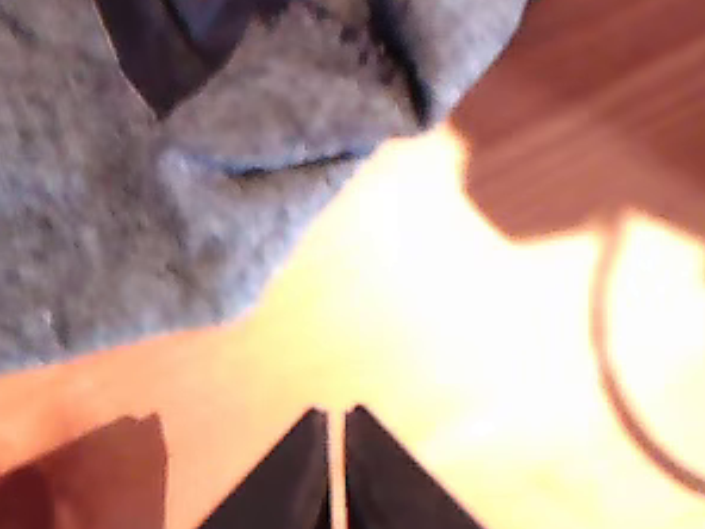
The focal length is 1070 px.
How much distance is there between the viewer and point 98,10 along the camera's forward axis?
0.695 feet

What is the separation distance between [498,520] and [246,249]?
75 mm

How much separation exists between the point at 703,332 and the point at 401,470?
137 millimetres

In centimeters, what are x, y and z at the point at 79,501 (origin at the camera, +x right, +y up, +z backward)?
(-5.4, -4.7, -21.4)

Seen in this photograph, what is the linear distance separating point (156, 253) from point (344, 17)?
0.198 feet

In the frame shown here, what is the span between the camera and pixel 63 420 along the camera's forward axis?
0.702 ft

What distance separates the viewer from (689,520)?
0.749ft

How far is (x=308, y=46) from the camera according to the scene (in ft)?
0.656

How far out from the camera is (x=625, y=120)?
232 millimetres

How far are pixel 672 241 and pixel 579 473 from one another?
52 mm

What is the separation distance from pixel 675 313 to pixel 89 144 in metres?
0.126

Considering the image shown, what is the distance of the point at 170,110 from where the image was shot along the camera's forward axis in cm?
20.8

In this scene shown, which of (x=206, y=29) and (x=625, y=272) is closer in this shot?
(x=206, y=29)

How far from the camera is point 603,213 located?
0.754ft

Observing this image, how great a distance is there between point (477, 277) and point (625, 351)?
0.113ft

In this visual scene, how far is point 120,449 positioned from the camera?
215 millimetres

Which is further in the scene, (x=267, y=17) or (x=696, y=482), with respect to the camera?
(x=696, y=482)

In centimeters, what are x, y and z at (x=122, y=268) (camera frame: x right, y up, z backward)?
(-4.6, -0.1, -21.5)

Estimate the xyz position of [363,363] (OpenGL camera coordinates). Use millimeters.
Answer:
(2, -20, -222)

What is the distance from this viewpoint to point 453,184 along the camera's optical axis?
0.226m
